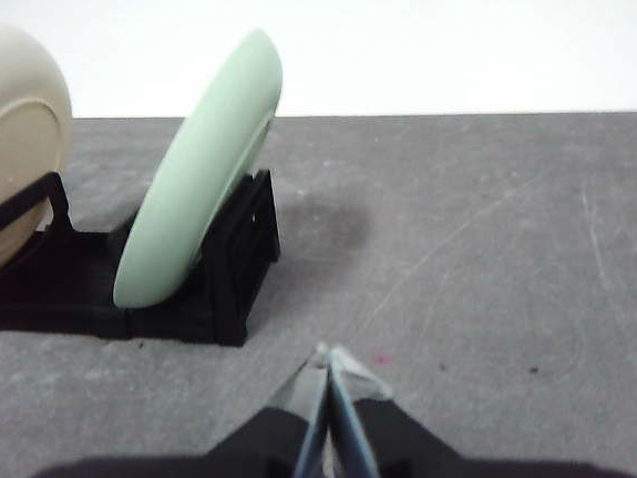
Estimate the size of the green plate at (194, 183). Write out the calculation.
Actual span ≈ 17.6 cm
Edges: (120, 307), (275, 46)
Apparent span = √((275 - 120)² + (307 - 46)²) = 304 px
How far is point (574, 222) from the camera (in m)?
0.441
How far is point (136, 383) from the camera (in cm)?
30.5
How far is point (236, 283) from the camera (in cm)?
31.8
